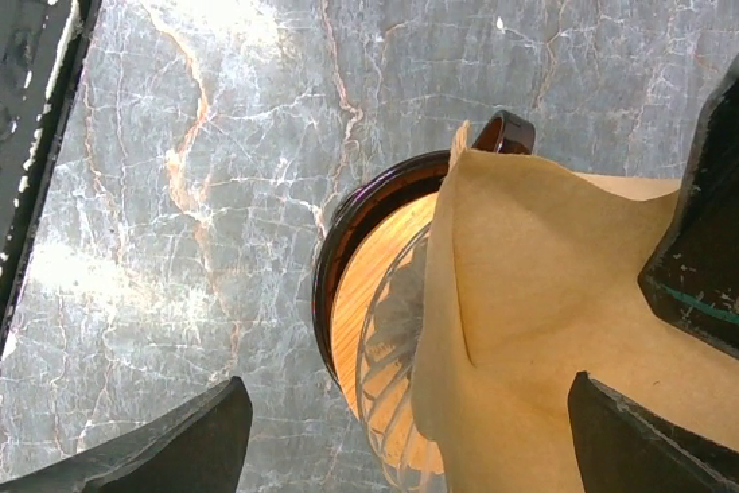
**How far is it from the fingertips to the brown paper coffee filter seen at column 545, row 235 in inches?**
~2.1 inches

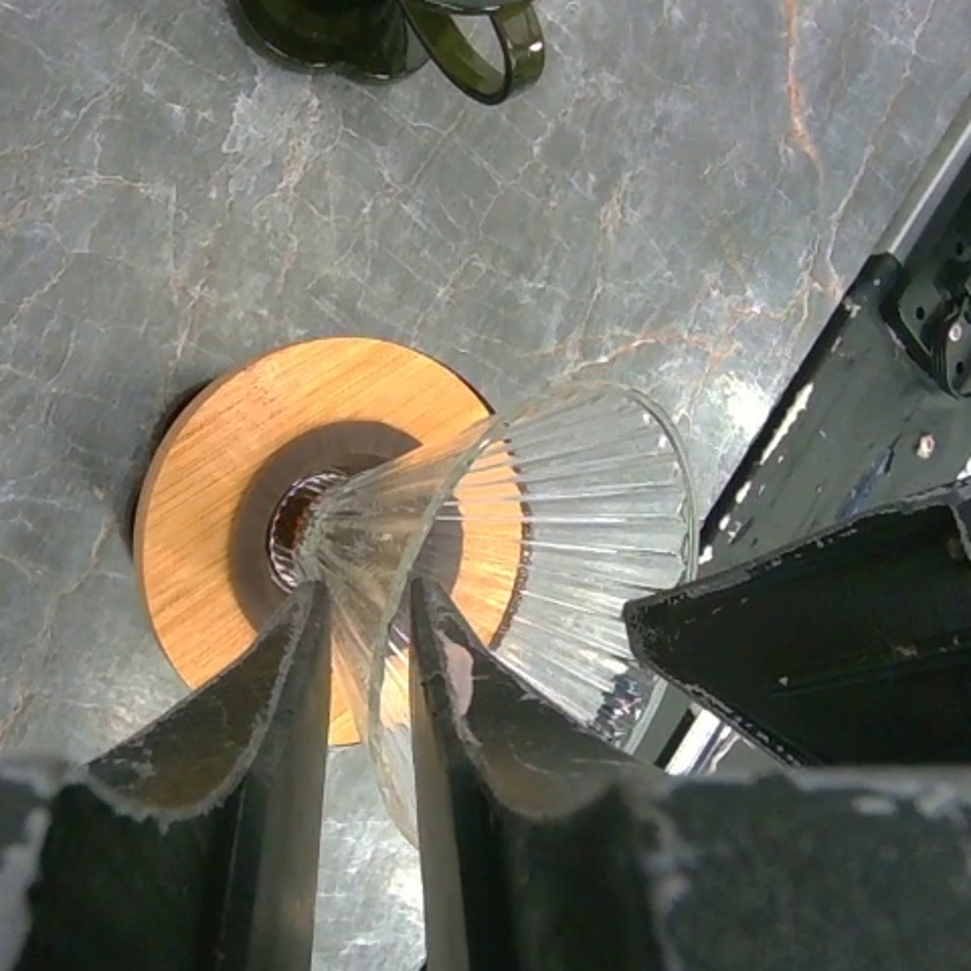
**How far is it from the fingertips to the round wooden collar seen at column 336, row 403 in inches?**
~2.7 inches

